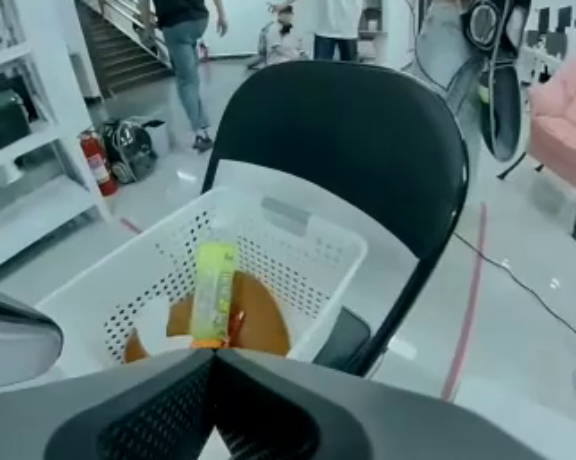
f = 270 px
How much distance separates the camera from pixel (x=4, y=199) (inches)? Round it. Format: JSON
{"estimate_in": 45}
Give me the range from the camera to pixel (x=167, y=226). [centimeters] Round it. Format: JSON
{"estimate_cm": 36}
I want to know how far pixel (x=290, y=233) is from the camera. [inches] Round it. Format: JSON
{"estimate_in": 15}
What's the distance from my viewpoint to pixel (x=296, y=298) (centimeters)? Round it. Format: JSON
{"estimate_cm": 46}
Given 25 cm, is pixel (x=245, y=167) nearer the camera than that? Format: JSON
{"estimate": false}
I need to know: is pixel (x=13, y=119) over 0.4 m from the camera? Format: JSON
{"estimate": true}
